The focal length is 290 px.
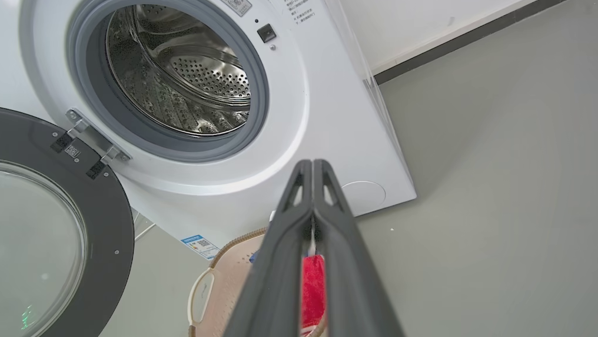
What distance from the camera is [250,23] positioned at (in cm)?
42.1

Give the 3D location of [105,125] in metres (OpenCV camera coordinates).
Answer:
(-0.376, -0.083, 0.570)

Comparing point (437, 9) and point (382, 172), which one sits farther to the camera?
point (437, 9)

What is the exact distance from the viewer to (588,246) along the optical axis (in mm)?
443

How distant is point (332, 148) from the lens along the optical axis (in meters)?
0.550

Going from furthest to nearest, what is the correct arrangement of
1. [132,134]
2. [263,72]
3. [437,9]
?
[437,9], [132,134], [263,72]

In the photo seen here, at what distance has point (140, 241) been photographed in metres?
1.232

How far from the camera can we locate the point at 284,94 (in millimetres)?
498

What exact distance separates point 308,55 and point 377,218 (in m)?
0.427

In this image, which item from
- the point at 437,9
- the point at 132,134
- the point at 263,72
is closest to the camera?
the point at 263,72

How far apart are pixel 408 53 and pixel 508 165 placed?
1.799 ft

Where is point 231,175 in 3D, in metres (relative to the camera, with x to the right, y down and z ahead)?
(-0.146, 0.015, 0.637)

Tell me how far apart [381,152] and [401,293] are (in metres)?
0.271

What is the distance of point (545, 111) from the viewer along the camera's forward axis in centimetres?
63.9

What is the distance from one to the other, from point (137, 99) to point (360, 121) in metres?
0.493

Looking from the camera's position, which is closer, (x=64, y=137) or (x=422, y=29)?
(x=64, y=137)

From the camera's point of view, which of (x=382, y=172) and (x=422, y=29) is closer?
(x=382, y=172)

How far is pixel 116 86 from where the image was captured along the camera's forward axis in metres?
0.581

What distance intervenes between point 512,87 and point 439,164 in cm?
30.0

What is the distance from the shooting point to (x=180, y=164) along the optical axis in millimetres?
627

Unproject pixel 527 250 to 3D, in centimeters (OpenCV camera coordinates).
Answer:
(39.2, 14.2, 48.9)

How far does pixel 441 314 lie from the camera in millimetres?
499

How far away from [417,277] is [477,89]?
0.566 metres
